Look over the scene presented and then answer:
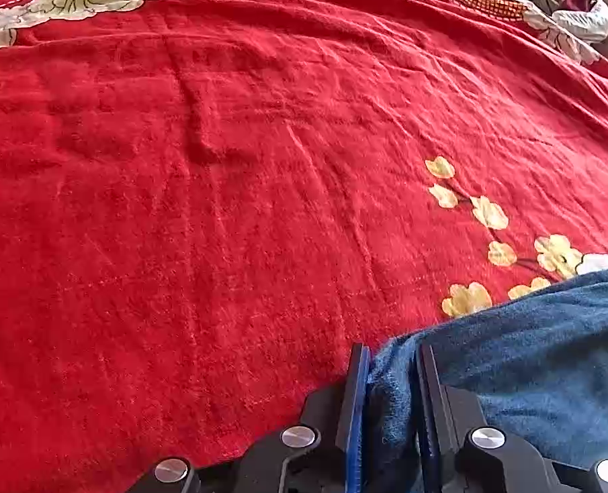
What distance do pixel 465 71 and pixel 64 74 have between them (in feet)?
0.855

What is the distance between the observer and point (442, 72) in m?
0.251

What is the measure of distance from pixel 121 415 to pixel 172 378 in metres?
0.019

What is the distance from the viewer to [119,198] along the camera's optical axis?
14.2 cm

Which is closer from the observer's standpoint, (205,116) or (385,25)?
(205,116)

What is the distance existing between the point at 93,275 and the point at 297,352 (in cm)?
7.2

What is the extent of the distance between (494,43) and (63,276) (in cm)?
34.8

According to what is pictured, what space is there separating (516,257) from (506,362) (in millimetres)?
64

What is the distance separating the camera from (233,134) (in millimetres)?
170

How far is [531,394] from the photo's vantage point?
0.372ft

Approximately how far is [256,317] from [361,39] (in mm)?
206

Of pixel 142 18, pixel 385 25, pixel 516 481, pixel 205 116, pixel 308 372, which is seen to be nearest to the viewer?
pixel 516 481

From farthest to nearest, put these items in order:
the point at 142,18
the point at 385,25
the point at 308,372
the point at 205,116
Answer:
1. the point at 385,25
2. the point at 142,18
3. the point at 205,116
4. the point at 308,372

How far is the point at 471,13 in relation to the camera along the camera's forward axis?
32.8 cm

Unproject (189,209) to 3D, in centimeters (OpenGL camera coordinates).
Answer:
(-4.2, 1.3, -14.6)

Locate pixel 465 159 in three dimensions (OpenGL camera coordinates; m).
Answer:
(0.082, 0.046, -0.198)

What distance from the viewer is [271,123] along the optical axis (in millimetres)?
178

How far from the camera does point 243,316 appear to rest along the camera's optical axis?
127 mm

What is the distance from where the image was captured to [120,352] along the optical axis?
0.112m

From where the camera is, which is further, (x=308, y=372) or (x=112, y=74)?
(x=112, y=74)

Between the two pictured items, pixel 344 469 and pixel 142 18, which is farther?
pixel 142 18

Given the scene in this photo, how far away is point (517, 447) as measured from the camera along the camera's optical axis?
0.065 meters

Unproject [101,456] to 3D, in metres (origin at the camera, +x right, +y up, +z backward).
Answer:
(-0.059, -0.056, -0.093)
